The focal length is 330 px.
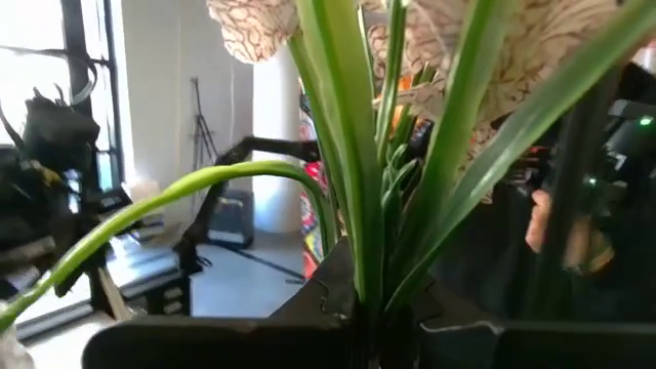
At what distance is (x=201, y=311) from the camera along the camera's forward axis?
2.114 metres

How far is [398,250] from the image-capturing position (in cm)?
8.1

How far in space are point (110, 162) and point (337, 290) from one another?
3.648 m

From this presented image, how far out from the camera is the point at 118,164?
120.46 inches

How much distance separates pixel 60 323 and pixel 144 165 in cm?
261.9

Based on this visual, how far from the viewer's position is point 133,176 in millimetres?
3006

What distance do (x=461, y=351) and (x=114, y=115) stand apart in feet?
11.692

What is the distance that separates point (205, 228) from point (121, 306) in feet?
0.933

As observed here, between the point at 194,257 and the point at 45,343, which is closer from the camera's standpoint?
the point at 45,343

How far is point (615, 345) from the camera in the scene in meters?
0.035

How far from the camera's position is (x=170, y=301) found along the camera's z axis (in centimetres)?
94.7

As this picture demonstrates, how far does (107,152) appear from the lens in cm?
304.6

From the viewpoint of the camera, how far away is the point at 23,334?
2.253ft

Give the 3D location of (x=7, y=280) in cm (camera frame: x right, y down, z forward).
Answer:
(-29.1, 8.3, 29.7)

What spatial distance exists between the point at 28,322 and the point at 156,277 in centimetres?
27.7

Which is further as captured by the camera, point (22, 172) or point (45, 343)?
point (45, 343)

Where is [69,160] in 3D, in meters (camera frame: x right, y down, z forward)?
(-0.292, -0.030, 0.366)

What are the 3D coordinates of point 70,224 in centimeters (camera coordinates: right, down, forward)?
(-26.2, 3.7, 33.0)

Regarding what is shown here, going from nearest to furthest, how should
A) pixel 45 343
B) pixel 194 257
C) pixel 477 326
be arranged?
pixel 477 326 < pixel 45 343 < pixel 194 257

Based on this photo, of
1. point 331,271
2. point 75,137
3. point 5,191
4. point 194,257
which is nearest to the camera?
point 331,271

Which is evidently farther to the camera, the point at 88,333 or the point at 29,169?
the point at 88,333

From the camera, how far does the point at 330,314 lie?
2.25 inches
